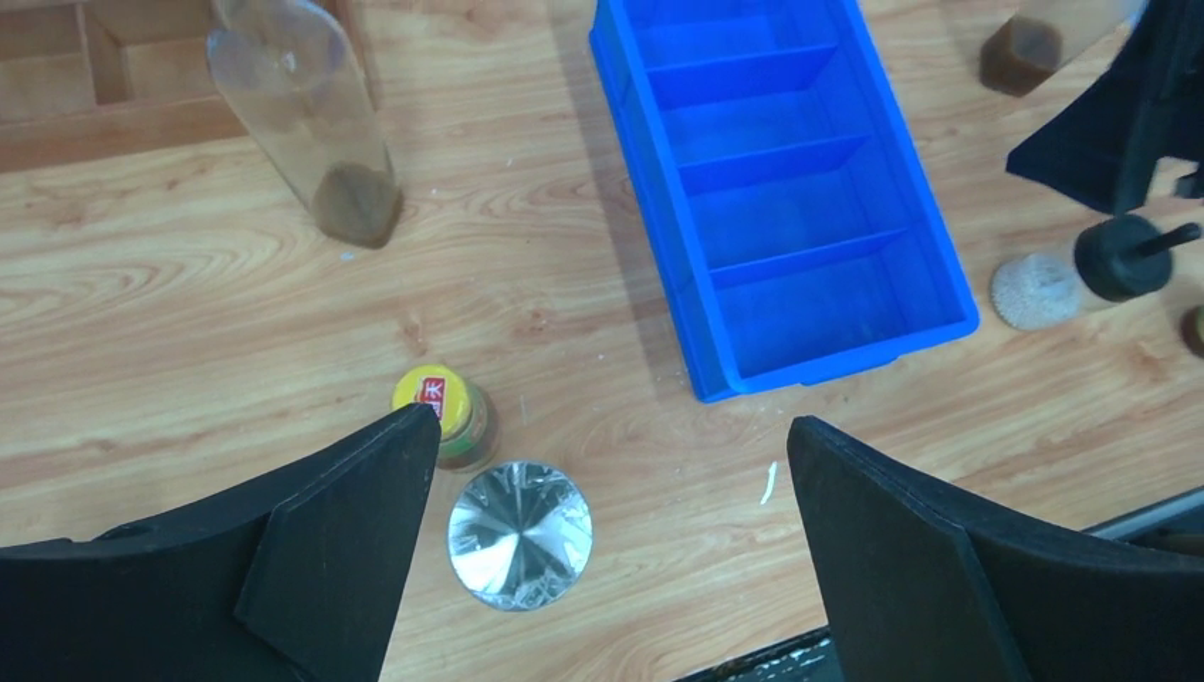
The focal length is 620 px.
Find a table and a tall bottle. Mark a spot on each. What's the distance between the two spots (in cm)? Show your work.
Table: at (171, 284), depth ≈ 43.1 cm
Tall bottle: at (305, 115), depth ≈ 30.2 cm
Gap in the image plane ≈ 17.6 cm
Depth gap = 43.1 - 30.2 = 12.9 cm
Distance = √(gap in the image plane² + depth gap²) = √(17.6² + 12.9²) = 21.8 cm
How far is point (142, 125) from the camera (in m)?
0.42
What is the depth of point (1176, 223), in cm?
59.2
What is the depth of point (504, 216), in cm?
48.3
